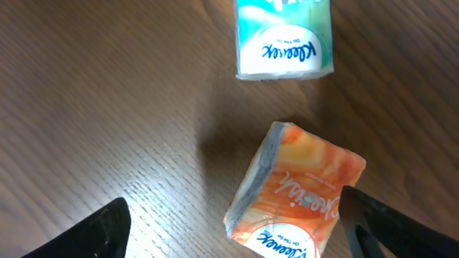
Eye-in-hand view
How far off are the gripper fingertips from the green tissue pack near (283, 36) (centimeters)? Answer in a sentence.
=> The green tissue pack near (283, 36) is located 9.3 centimetres from the end effector's fingertips.
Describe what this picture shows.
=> A gripper's dark fingers are near an orange and white pack on a brown wooden surface, with a teal and white pack further away.
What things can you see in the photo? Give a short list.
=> two small packs, dark gripper fingers
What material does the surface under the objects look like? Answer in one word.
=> wood
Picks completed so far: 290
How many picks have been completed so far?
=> 290 picks
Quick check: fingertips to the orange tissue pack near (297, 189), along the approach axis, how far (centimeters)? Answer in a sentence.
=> Ignoring sideways offset, the orange tissue pack near (297, 189) is ahead of the fingertips along the approach axis by 2.4 centimetres.
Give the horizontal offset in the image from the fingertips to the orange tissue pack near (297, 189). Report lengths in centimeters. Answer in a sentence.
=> The arm's lateral step to align the jaws with the orange tissue pack near (297, 189) is 3.6 centimetres right.
